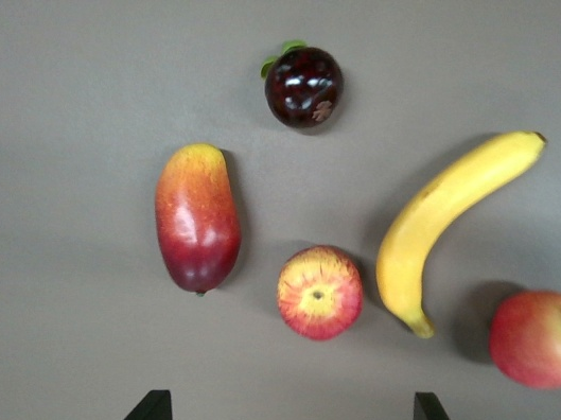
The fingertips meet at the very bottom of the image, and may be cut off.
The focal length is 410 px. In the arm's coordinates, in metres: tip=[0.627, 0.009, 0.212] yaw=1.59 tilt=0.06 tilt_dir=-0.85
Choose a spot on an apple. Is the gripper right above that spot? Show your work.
Apple: pixel (319, 292)
Spot straight below the gripper: (314, 314)
Offset right in the picture ≈ 0.004 m
Offset up in the picture ≈ 0.017 m
Picture right, in the arm's axes = (cos(yaw), sin(yaw)) = (cos(1.59), sin(1.59)) = (-0.019, 1.000)
Picture up, in the arm's axes = (-sin(yaw), cos(yaw)) = (-1.000, -0.019)
Move = offset right · picture right + offset up · picture up = 0.004 · (-0.019, 1.000) + 0.017 · (-1.000, -0.019) = (-0.017, 0.004) m
Goal = tip + move = (0.627, 0.009) + (-0.017, 0.004) = (0.610, 0.013) m
Length of the move = √((-0.017)² + 0.004²) = 0.017 m
Lined up (within 0.02 m)? 0.017 < 0.02, so yes
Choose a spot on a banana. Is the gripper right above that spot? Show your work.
Banana: pixel (448, 221)
Spot straight below the gripper: (314, 314)
Offset right in the picture ≈ 0.105 m
Offset up in the picture ≈ 0.069 m
Picture right, in the arm's axes = (cos(yaw), sin(yaw)) = (cos(1.59), sin(1.59)) = (-0.019, 1.000)
Picture up, in the arm's axes = (-sin(yaw), cos(yaw)) = (-1.000, -0.019)
Move = offset right · picture right + offset up · picture up = 0.105 · (-0.019, 1.000) + 0.069 · (-1.000, -0.019) = (-0.071, 0.104) m
Goal = tip + move = (0.627, 0.009) + (-0.071, 0.104) = (0.556, 0.113) m
Length of the move = √((-0.071)² + 0.104²) = 0.126 m
Lined up (within 0.02 m)? 0.126 ≥ 0.02, so no
